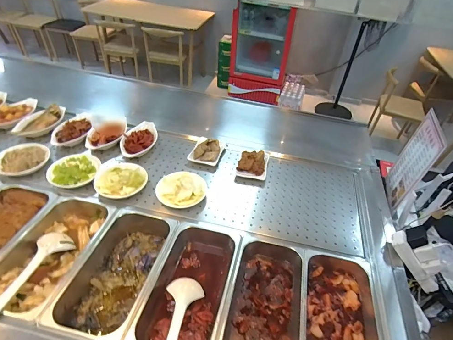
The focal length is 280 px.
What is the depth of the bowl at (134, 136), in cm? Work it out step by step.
Edges: (121, 152), (156, 130)
Physical size: about 14.6 cm
Apparent size = sqrt((156 - 121)^2 + (152 - 130)^2) = 41 px
Distance from the camera = focal length * physical size / apparent size = 280 * 14.6 / 41 = 99.7 cm
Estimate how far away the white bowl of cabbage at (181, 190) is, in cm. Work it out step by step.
Edges: (155, 189), (207, 189)
Physical size: about 15.4 cm
Apparent size = 207 - 155 = 52 px
Distance from the camera = focal length * physical size / apparent size = 280 * 15.4 / 52 = 82.9 cm
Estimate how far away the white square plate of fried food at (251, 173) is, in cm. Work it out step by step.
Edges: (236, 167), (267, 167)
Physical size: about 10.5 cm
Apparent size = 267 - 236 = 31 px
Distance from the camera = focal length * physical size / apparent size = 280 * 10.5 / 31 = 94.8 cm
